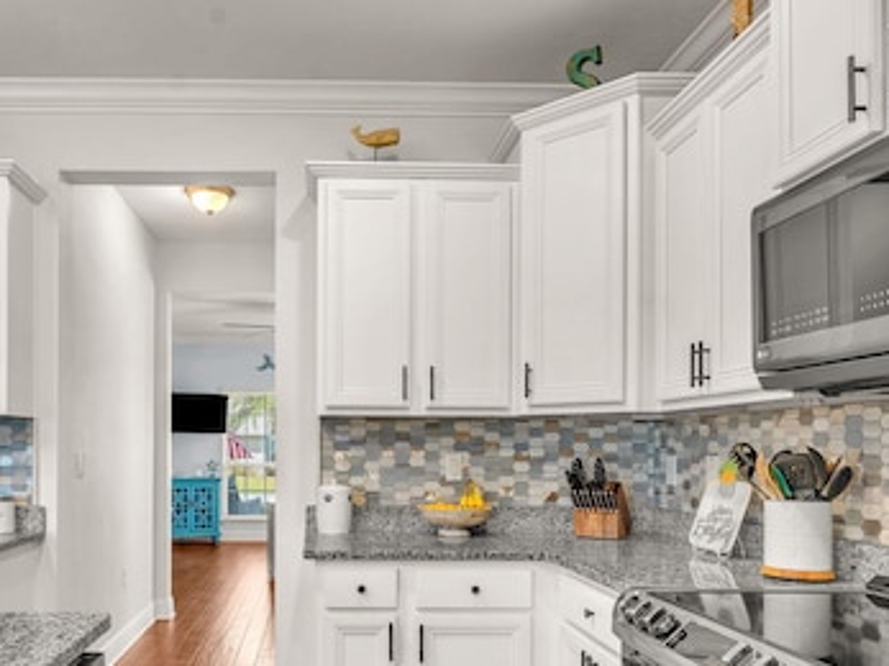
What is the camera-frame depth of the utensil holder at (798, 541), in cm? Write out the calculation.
Edges: (798, 500), (798, 581)
Actual size across the view ≈ 20.2 cm
Apparent size = 581 - 500 = 81 px
Focal length ≈ 870 px
Depth = focal length * actual size / apparent size = 870 * 20.2 / 81 = 217.0 cm
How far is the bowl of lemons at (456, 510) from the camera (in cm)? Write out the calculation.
Edges: (425, 522), (486, 496)
Actual size across the view ≈ 24.5 cm
Apparent size = sqrt((486 - 425)^2 + (522 - 496)^2) = 66 px
Depth = focal length * actual size / apparent size = 870 * 24.5 / 66 = 323.0 cm
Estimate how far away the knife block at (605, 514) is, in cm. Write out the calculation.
Edges: (610, 481), (610, 540)
Actual size across the view ≈ 22.0 cm
Apparent size = 540 - 481 = 59 px
Depth = focal length * actual size / apparent size = 870 * 22.0 / 59 = 324.4 cm
